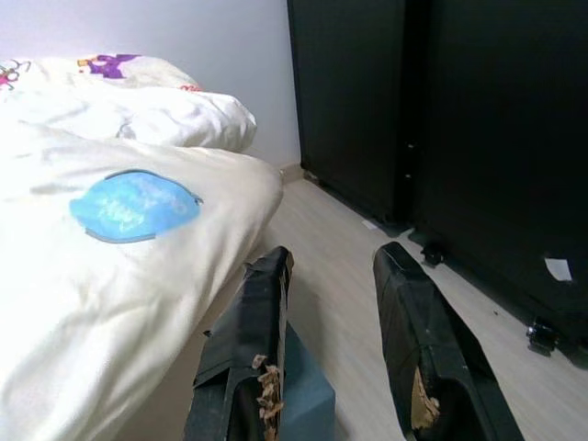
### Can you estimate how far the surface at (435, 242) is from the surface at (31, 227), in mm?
approx 819 mm

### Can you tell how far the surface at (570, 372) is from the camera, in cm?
67.5 cm from the camera.

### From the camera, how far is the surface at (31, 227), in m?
I'd estimate 0.273 m.

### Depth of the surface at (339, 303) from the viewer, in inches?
It's 33.8 in away.

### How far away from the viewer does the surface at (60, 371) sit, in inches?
Its depth is about 8.5 in.

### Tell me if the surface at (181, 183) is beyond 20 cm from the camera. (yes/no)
Yes.

